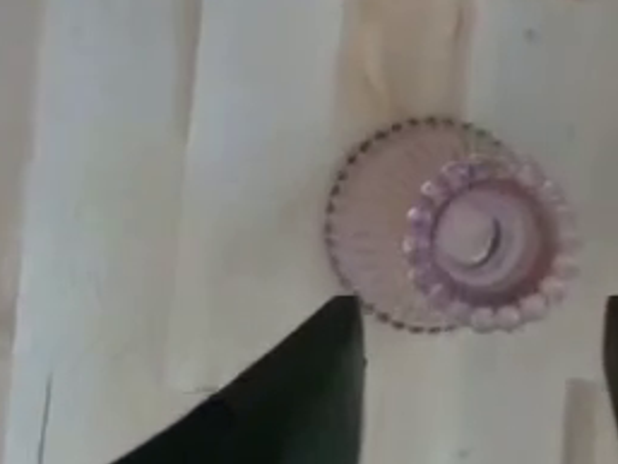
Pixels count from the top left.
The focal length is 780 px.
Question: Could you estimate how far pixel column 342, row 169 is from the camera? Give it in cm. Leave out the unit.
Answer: 25.6

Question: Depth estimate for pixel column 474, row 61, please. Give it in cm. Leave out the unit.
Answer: 25.5

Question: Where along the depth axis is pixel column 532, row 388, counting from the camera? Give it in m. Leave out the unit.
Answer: 0.259

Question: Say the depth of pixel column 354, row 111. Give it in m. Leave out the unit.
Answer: 0.256

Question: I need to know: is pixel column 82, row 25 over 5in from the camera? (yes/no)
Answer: Yes.

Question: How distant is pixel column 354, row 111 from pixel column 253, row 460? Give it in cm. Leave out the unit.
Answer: 20.0

